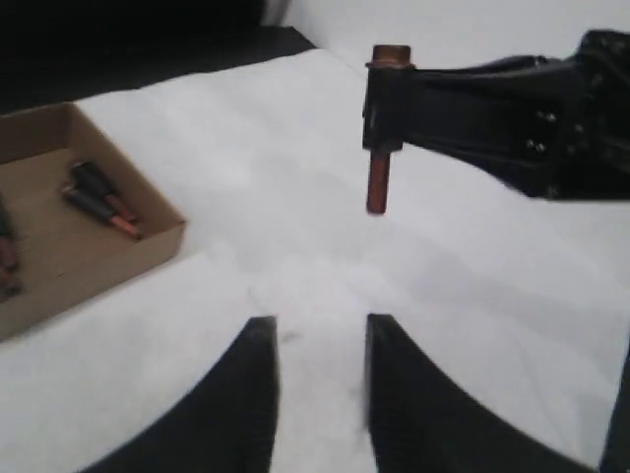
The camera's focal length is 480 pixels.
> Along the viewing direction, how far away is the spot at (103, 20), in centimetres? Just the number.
54.3
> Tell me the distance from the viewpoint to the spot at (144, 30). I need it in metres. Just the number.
0.594
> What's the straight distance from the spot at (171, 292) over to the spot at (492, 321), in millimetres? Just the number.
330
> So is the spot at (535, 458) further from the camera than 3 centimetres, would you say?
yep
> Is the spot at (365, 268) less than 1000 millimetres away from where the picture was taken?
yep
